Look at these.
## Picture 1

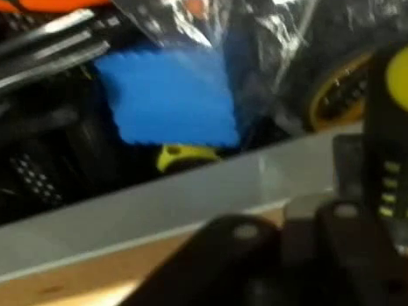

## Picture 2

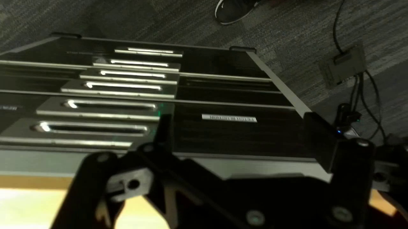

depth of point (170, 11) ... 110.5 cm
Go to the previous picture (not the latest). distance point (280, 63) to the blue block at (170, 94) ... 5.7 cm
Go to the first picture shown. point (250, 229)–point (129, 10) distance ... 20.3 cm
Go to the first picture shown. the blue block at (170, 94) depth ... 32.6 cm
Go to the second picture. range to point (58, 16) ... 106.9 cm
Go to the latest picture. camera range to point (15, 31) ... 108.5 cm
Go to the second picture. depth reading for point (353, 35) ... 124.3 cm
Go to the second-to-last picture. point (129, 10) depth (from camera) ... 30.4 cm
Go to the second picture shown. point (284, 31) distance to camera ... 119.3 cm
